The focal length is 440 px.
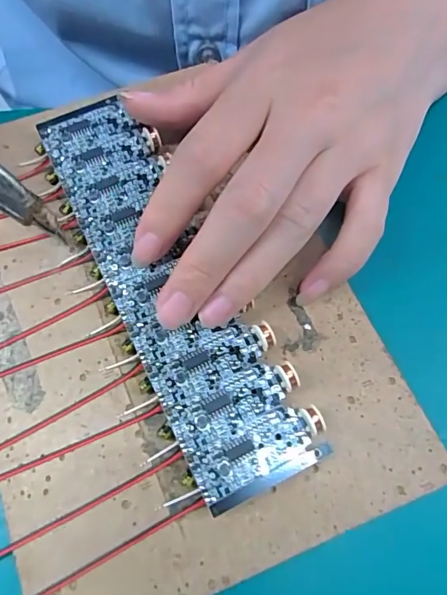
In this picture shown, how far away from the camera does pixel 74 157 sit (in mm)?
179

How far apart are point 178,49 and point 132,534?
0.208 m

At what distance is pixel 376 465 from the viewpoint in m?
0.141

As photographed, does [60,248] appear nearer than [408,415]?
No

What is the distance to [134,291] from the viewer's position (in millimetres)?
157

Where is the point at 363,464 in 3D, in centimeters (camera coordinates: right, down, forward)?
(4.4, 5.3, 14.1)

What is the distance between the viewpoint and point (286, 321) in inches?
6.27

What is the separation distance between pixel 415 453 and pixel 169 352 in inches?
3.39

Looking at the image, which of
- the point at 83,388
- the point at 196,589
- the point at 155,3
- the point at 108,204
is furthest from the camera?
the point at 155,3

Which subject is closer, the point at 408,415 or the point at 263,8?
the point at 408,415

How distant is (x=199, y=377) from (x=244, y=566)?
57mm

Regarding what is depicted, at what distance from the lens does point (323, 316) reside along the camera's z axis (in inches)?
6.33

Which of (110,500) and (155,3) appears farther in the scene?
(155,3)

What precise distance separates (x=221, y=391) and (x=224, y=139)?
3.18 inches

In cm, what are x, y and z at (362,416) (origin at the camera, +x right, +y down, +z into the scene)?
(4.6, 4.0, 14.7)

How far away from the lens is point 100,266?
0.529 ft

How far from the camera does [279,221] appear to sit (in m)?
0.140

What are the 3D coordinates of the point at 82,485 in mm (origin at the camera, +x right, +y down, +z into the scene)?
(-45, 59, 138)

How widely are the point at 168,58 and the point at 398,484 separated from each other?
0.211m

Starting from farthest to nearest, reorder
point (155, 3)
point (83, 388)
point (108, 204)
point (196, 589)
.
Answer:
point (155, 3) > point (108, 204) > point (83, 388) > point (196, 589)

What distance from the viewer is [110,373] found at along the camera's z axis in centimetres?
15.2

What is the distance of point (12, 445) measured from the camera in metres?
0.143

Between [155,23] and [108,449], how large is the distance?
0.185 metres
